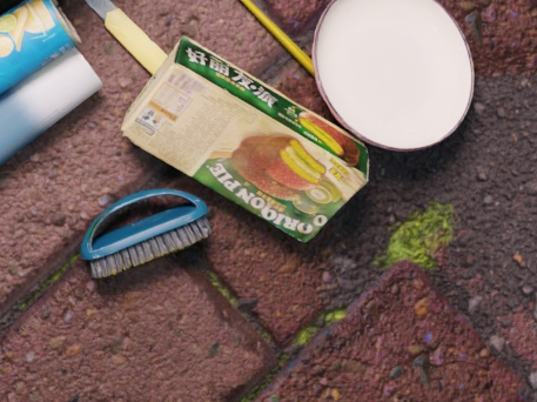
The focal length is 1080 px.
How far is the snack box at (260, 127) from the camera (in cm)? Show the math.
Opposite edges: (146, 83), (348, 202)
Real size across the view ≈ 24.7 cm
Size in the image = √((348 − 146)² + (202 − 83)²) = 234 px
Distance from the camera = focal length × real size / size in the image = 1080 × 24.7 / 234 = 114.0 cm
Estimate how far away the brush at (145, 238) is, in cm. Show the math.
Opposite edges: (80, 252), (206, 204)
Real size across the view ≈ 14.4 cm
Size in the image = √((206 − 80)² + (252 − 204)²) = 135 px
Distance from the camera = focal length × real size / size in the image = 1080 × 14.4 / 135 = 115.2 cm
